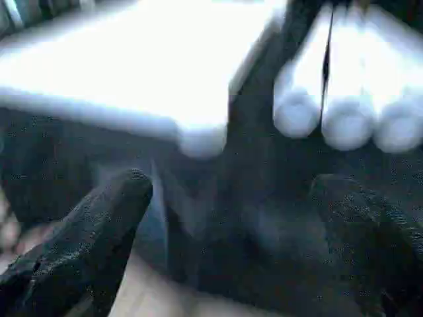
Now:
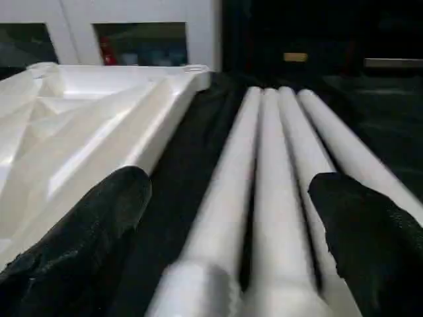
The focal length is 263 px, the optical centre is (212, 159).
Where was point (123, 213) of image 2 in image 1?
on the gripper
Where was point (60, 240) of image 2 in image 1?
on the gripper
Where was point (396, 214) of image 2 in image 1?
on the gripper
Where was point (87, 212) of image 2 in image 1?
on the gripper
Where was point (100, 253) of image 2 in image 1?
on the gripper
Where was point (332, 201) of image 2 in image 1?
on the gripper
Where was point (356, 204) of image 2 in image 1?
on the gripper
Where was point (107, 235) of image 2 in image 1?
on the gripper
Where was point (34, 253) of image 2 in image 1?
on the gripper
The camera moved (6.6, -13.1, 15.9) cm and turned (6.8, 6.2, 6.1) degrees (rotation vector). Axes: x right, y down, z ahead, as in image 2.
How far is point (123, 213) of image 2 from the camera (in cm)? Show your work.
Match in image 1: it moves with the camera, so can't triangulate
Depth ≈ 7.7 cm
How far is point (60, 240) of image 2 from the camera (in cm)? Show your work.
Match in image 1: it moves with the camera, so can't triangulate
Depth ≈ 5.8 cm
